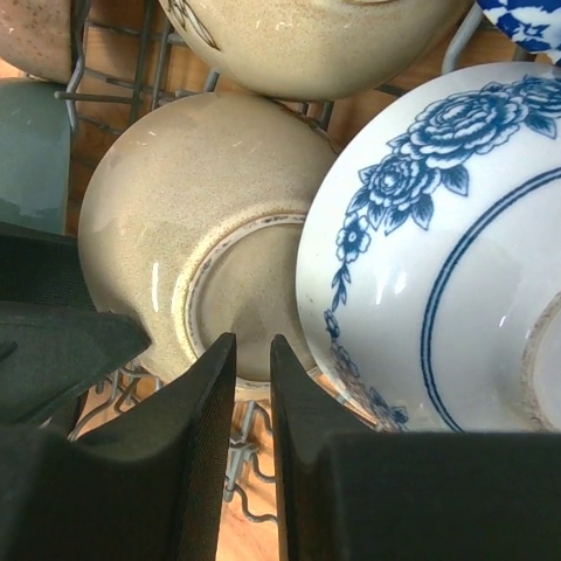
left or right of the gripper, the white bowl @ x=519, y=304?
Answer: Easy: right.
